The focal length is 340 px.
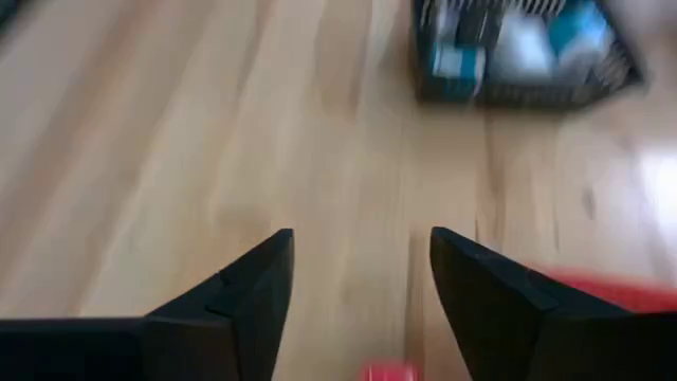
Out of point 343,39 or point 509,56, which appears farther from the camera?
point 343,39

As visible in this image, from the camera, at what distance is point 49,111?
242 millimetres

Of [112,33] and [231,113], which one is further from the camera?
[112,33]

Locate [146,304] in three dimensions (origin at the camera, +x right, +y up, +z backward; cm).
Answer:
(-10.6, -6.5, -19.1)

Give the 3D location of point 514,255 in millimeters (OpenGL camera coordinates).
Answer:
(115, -44, -221)

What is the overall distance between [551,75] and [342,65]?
0.16 m

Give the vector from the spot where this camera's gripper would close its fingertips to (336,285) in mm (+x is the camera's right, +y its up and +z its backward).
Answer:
(-10, -39, -95)

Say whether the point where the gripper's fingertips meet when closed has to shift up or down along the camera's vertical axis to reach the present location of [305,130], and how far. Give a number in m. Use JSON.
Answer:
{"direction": "up", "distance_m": 0.060}

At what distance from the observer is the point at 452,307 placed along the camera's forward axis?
0.09m

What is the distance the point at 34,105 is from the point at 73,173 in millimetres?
69

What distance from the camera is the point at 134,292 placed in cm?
19.3

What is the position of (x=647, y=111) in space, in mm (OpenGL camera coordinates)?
(264, 64, -289)

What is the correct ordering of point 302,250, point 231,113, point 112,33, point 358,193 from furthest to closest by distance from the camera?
point 112,33 > point 231,113 > point 358,193 > point 302,250

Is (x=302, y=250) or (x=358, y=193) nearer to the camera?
(x=302, y=250)

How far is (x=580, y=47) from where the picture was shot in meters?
0.24

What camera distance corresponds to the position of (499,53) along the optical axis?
0.823 ft

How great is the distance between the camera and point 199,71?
0.27 meters

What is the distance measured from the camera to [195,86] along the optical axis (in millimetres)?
263

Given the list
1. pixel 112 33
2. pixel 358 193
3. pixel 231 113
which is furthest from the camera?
pixel 112 33

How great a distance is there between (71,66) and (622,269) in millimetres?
419

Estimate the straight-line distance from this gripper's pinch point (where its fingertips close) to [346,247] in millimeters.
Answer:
108

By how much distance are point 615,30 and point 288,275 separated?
296 millimetres

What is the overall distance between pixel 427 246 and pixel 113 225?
195 millimetres

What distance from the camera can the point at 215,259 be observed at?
8.06 inches

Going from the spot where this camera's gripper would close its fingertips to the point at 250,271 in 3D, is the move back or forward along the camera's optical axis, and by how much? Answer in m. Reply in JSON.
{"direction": "back", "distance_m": 0.035}

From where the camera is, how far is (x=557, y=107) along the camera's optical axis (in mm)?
273

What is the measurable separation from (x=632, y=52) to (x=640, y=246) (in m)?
0.13
